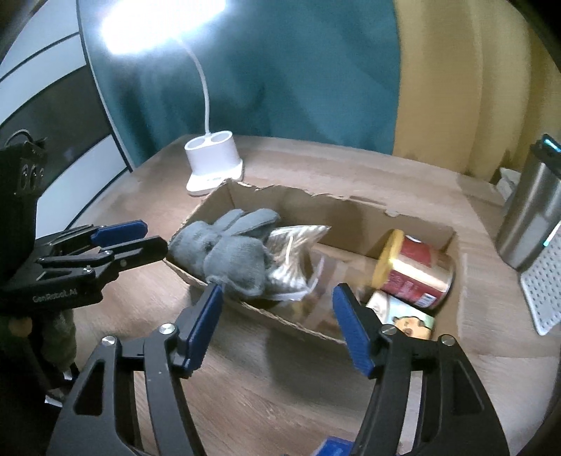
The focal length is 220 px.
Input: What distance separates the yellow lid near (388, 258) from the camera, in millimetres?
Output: 151
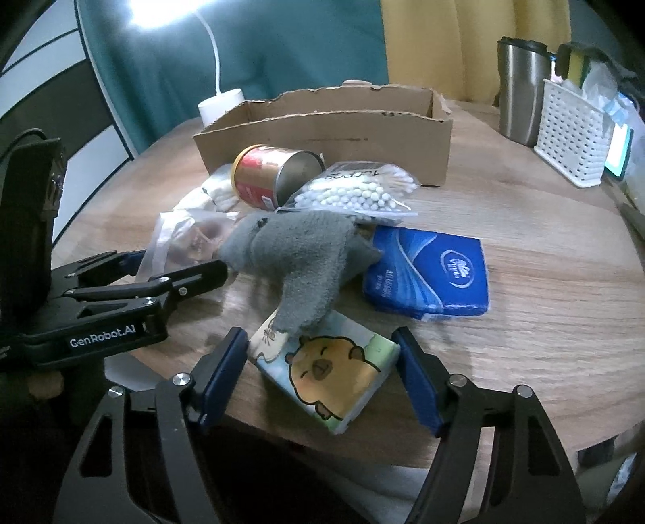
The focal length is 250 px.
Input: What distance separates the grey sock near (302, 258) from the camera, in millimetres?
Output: 115
